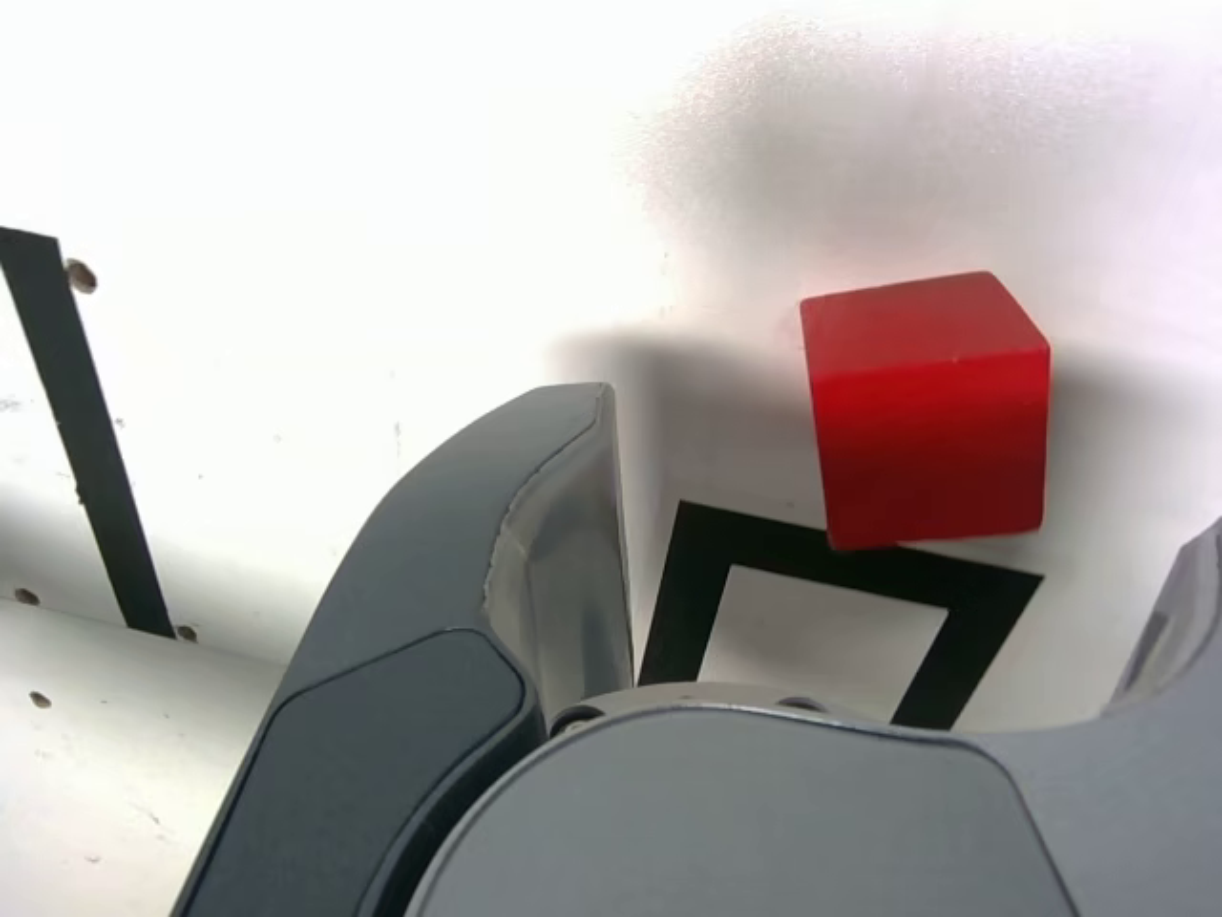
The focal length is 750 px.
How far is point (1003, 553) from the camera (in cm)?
19.2
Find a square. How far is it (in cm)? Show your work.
Location: (829, 644)
Endpoints: (716, 619), (919, 666)
Apparent span = √((919 − 716)² + (666 − 619)²) = 208 px
True span ≈ 6.1 cm
Depth = focal length × true span ÷ apparent span = 750 × 6.1 ÷ 208 = 22.0 cm
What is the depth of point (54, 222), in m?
0.189
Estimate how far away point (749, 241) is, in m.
0.161
